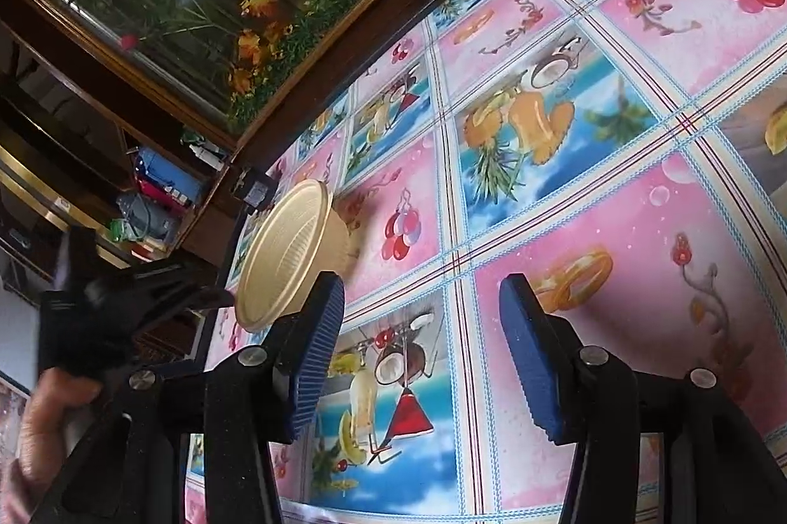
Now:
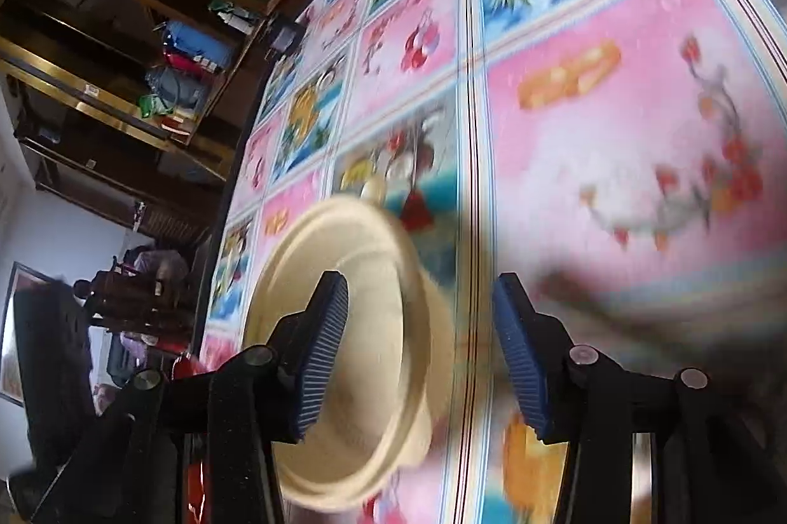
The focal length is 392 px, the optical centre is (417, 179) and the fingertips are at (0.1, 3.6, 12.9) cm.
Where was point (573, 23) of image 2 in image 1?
[561, 222]
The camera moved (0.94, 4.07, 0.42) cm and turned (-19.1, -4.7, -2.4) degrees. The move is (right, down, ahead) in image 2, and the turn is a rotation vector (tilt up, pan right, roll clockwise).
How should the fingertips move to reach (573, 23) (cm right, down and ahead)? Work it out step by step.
In image 1: (561, 222)
Lens distortion: too large to triangulate
Depth by eye ~ 16.8 cm
Right of the camera ~ 7.6 cm
Down from the camera ~ -7.6 cm
From the fingertips = (right, down, depth) - fingertips = (7.6, -7.6, 16.8) - (0.1, 3.6, 12.9) = (7.5, -11.2, 3.9) cm
Would closing now pinch that exact spot? no
